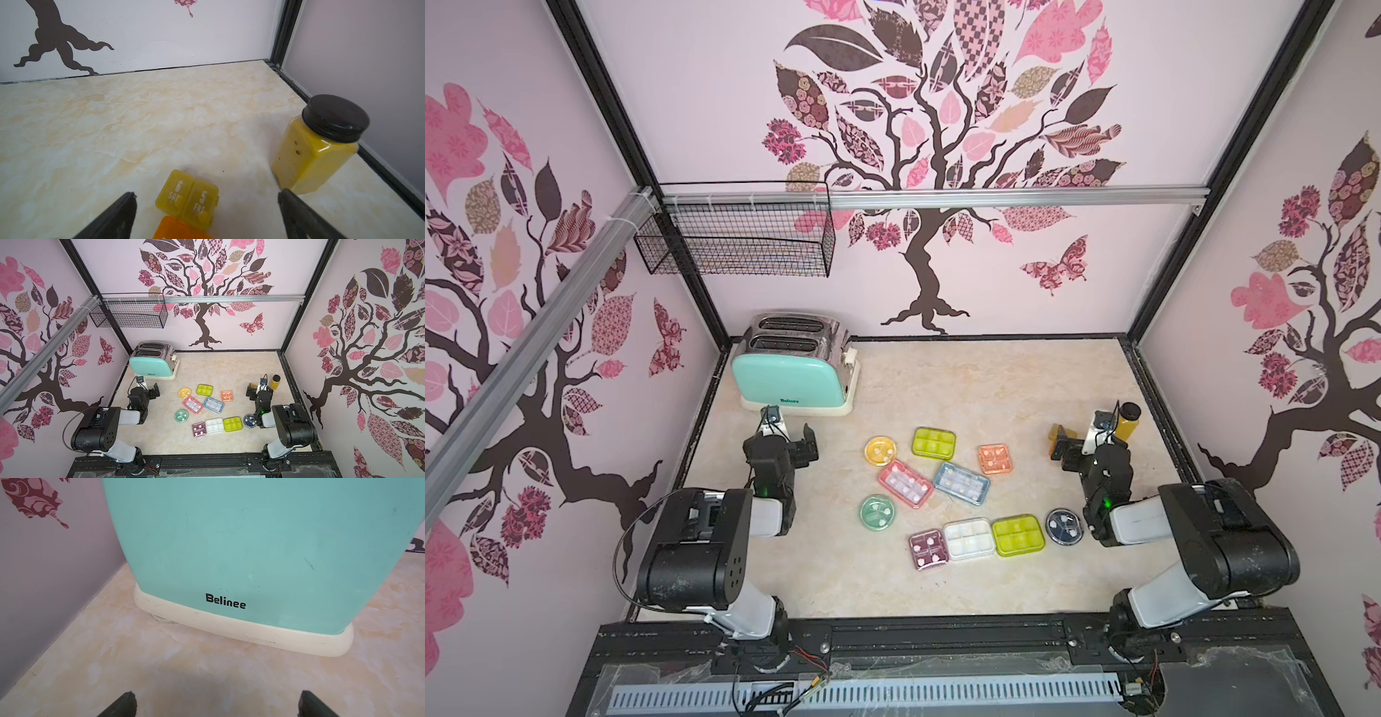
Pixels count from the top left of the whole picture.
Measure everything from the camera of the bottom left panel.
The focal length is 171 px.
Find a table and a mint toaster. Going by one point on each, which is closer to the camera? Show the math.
Table: at (207, 670), depth ≈ 18.7 cm
Mint toaster: at (259, 538), depth ≈ 11.5 cm
Depths: 11.5 < 18.7
Closer to the camera: mint toaster
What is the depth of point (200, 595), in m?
0.178
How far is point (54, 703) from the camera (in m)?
0.168
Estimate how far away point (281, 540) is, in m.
0.112
